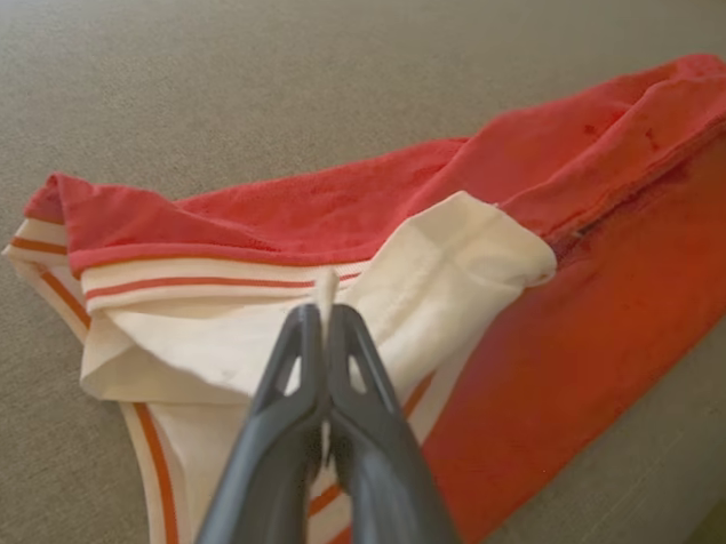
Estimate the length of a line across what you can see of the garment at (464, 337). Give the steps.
Physical span ≈ 16.4 cm
Edges: (414, 146), (510, 512)
Apparent span = √((510 - 414)² + (512 - 146)²) = 378 px
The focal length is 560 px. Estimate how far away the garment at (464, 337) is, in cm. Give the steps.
Depth = focal length · physical span / apparent span = 560 · 16.4 / 378 = 24.3 cm
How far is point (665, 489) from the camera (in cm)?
22.8
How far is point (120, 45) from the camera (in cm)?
32.1
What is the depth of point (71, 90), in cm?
28.4
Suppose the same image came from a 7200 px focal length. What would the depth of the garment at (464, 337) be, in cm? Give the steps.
Depth = focal length · physical span / apparent span = 7200 · 16.4 / 378 = 312.4 cm
